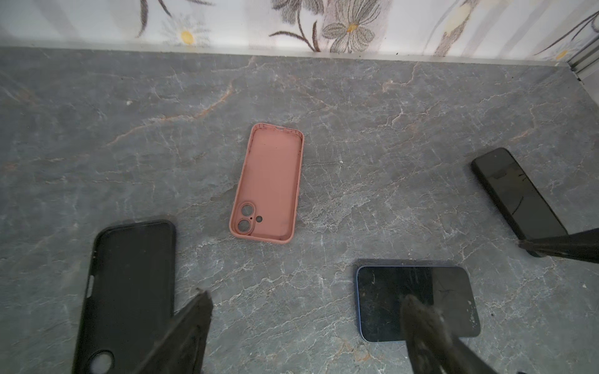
* **closer to camera (the surface at 361,167 vs the surface at 396,340):** The surface at 396,340.
* **the surface at 173,235 distance from viewpoint:** 23.1 cm.
* **sensor-to-surface at 269,301 distance:** 22.5 cm.
* **camera depth of the surface at 221,273:** 22.9 cm.
* **measured distance the surface at 269,301 to the surface at 323,320:** 6.2 cm.
* **the surface at 339,277 → the surface at 221,273 length:** 13.4 cm.
* **distance from camera to the surface at 323,320:** 22.7 cm.
